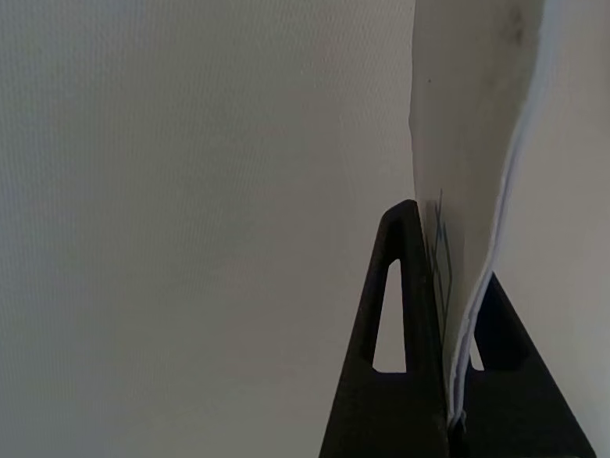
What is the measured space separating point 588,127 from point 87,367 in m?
0.25

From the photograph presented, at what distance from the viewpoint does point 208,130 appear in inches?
6.84

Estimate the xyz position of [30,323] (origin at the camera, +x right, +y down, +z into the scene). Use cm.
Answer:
(-10.1, 3.5, 20.3)

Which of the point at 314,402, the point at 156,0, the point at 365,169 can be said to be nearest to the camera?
the point at 156,0

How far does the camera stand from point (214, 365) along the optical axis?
24.9cm

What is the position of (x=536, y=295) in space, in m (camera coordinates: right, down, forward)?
(0.143, 0.041, 0.299)

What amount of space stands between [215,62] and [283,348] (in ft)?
0.48

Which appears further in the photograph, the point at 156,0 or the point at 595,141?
the point at 595,141

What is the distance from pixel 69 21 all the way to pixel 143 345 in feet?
0.44

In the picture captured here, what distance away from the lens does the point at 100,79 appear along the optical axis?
0.509ft

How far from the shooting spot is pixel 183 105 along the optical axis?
0.17 meters

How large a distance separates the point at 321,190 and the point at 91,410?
0.484 ft

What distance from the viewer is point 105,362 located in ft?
0.75

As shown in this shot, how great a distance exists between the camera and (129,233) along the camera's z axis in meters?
0.19

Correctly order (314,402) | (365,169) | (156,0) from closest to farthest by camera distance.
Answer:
(156,0) < (365,169) < (314,402)

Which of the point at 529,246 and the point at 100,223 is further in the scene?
the point at 529,246

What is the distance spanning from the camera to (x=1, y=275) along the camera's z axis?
0.615ft

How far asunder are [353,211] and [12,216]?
0.12 m

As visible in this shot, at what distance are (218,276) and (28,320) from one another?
6.9 centimetres

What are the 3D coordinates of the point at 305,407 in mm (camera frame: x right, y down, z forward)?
(1, 104, 297)

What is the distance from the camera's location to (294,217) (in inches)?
8.13

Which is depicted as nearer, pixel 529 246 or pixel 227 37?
pixel 227 37

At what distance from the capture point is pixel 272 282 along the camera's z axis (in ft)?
0.74
